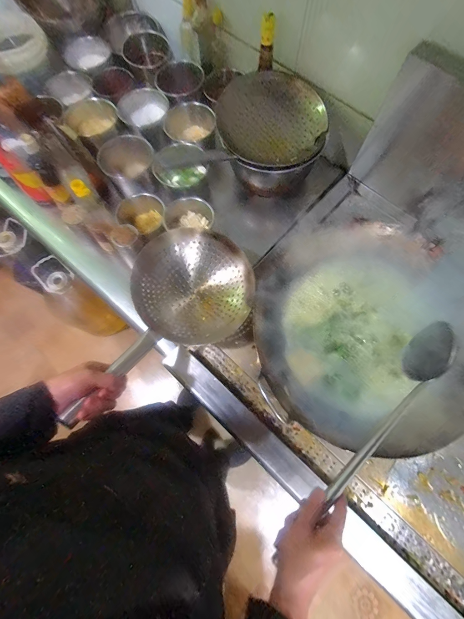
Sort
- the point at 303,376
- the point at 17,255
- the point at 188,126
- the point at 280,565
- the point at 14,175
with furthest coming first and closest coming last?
the point at 17,255
the point at 188,126
the point at 14,175
the point at 303,376
the point at 280,565

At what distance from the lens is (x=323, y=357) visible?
0.594m

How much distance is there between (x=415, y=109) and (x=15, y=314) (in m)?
1.810

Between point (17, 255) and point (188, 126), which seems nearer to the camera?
point (188, 126)

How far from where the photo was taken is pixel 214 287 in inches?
27.10

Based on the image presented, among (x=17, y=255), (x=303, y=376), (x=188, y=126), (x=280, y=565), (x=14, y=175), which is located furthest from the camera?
(x=17, y=255)

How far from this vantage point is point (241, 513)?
1.194 metres

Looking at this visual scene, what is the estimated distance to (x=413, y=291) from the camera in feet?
1.943

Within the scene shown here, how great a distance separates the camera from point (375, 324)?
60.4cm

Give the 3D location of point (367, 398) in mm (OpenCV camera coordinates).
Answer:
(273, 179, 558)

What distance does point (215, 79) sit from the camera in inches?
34.46

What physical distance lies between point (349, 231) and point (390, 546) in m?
0.686

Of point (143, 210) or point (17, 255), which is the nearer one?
point (143, 210)

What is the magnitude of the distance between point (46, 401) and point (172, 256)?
390 millimetres

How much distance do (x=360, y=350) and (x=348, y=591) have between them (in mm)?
1219

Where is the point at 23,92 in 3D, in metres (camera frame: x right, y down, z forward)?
(-0.616, -0.640, 0.820)

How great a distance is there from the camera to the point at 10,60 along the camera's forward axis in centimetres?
80.7

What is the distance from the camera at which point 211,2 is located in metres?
0.778

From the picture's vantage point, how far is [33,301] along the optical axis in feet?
4.546

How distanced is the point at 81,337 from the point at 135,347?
90.5cm

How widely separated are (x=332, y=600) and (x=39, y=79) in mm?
2179

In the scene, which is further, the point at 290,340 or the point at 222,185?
the point at 222,185

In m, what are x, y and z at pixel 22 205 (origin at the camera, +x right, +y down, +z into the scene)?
(-0.658, -0.328, 0.873)
